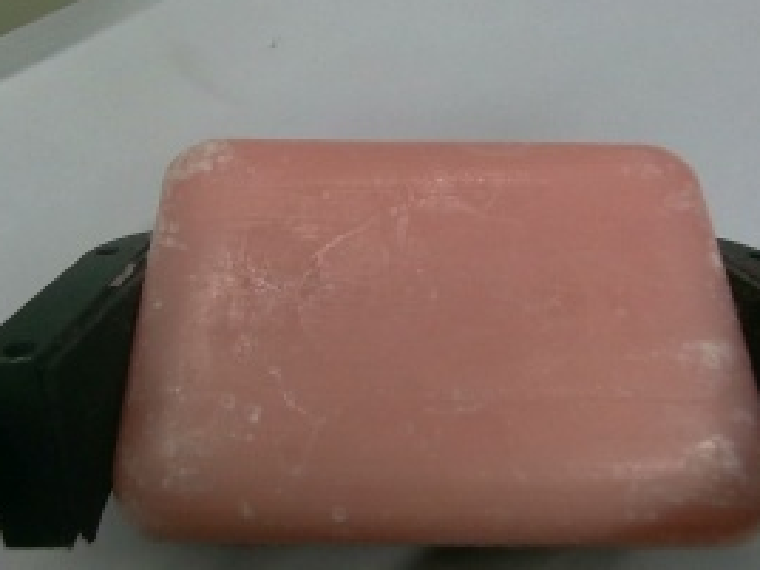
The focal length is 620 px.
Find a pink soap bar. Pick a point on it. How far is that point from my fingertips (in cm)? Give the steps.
Where the fingertips would meet: pixel (412, 271), depth ≈ 11.4 cm
Pink soap bar: pixel (440, 361), depth ≈ 7.0 cm
Ahead = object depth − fingertip depth = 7.0 − 11.4 = -4.4 cm
Right of the fingertips ≈ 0.0 cm
Down from the fingertips ≈ 0.7 cm
Total distance = √(ahead² + right² + down²) = √((-4.4)² + 0.0² + 0.7²) = 4.5 cm
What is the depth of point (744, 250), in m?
0.082
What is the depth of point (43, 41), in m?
0.131
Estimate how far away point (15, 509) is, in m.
0.065
